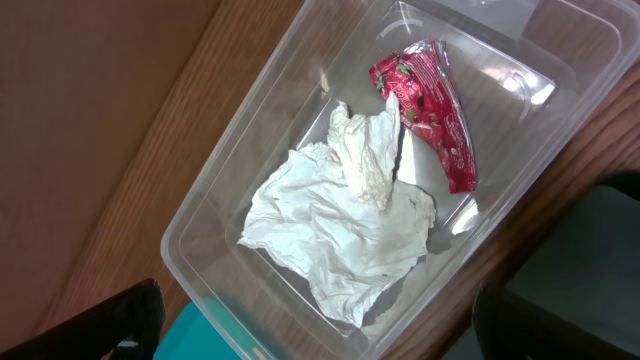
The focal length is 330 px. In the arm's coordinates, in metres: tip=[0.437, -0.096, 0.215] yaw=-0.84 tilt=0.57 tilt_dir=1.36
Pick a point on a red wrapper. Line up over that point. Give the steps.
Red wrapper: at (410, 74)
Spot straight below the gripper: (401, 224)
Error right in the picture ≈ 0.008 m
Error up in the picture ≈ 0.131 m
Picture right, in the arm's axes = (cos(yaw), sin(yaw)) = (cos(-0.84), sin(-0.84)) = (0.667, -0.745)
Picture up, in the arm's axes = (-sin(yaw), cos(yaw)) = (0.745, 0.667)
Move = error right · picture right + error up · picture up = 0.008 · (0.667, -0.745) + 0.131 · (0.745, 0.667) = (0.103, 0.081) m
Goal = tip + move = (0.437, -0.096) + (0.103, 0.081) = (0.540, -0.015) m
Distance to move = √(0.103² + 0.081²) = 0.131 m
Already lined up (within 0.02 m)? 0.131 ≥ 0.02, so no
